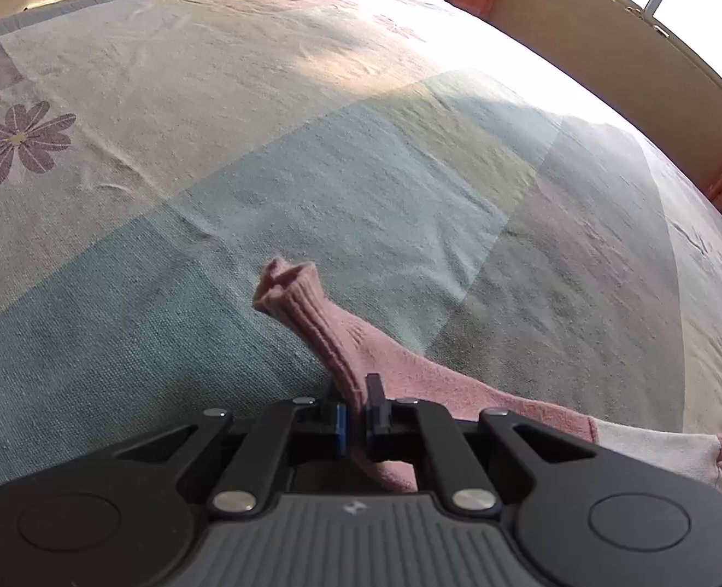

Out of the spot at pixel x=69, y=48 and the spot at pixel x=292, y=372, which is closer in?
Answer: the spot at pixel x=292, y=372
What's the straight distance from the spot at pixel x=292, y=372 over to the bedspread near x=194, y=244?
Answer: about 89mm
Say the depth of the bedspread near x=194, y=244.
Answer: about 209mm
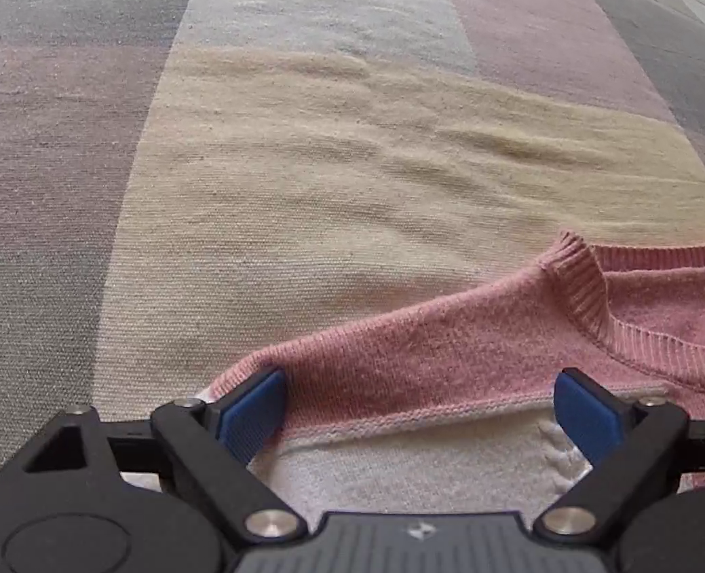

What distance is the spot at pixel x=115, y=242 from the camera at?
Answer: about 172mm
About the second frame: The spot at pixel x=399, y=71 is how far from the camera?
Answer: about 252mm
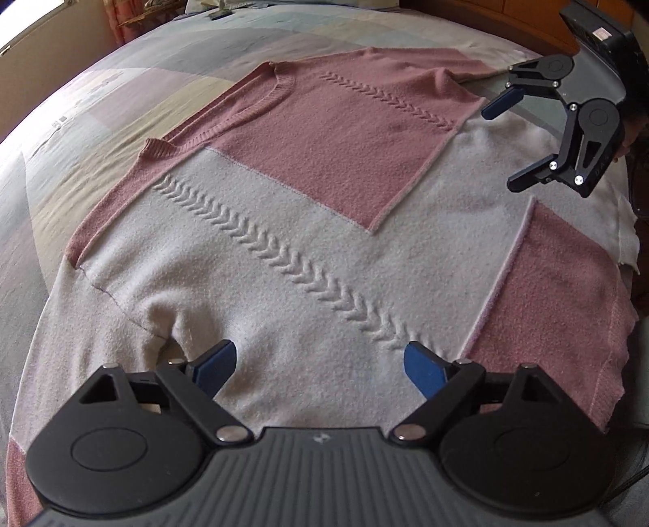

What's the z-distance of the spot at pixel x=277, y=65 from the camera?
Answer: about 342mm
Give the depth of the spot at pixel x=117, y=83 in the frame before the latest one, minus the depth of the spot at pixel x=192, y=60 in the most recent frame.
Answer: -230mm
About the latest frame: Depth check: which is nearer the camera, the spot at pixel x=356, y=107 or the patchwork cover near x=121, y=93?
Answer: the spot at pixel x=356, y=107
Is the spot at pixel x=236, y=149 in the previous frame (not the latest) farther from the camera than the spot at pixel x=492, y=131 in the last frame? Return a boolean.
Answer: false
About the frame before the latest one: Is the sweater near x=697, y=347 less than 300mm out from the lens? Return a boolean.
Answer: true
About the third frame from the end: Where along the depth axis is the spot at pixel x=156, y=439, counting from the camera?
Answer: about 80mm
